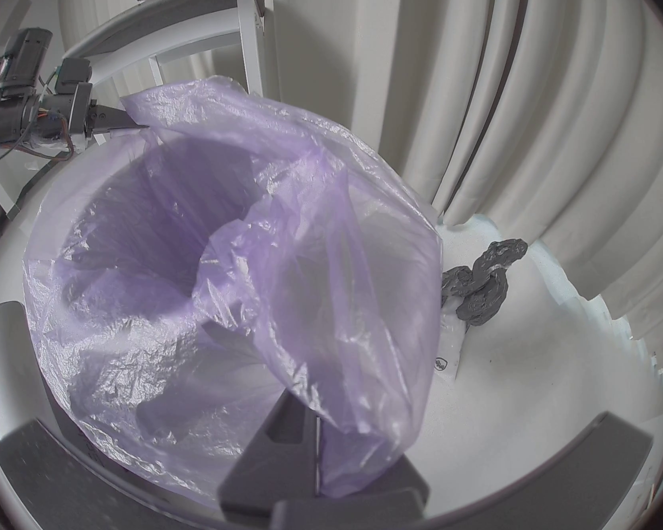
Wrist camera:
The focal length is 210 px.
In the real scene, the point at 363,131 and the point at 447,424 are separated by 0.534 m, point to point.
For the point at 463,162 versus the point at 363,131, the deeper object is the point at 363,131.
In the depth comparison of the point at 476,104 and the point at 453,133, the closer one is the point at 476,104.
